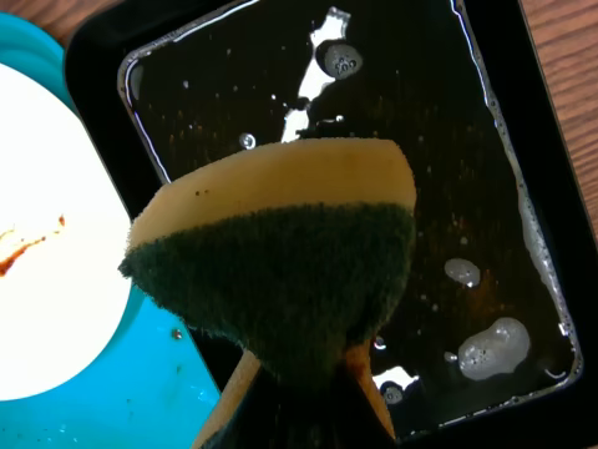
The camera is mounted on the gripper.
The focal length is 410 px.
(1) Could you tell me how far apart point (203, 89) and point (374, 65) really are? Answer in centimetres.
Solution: The distance is about 8.7 cm.
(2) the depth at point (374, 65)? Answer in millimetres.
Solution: It's about 200 mm away.
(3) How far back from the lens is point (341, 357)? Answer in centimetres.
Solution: The camera is 7.3 cm from point (341, 357).
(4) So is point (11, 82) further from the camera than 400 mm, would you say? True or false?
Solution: False
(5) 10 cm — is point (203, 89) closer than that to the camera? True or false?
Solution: False
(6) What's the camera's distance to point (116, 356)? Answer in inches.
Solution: 9.6 in, roughly.
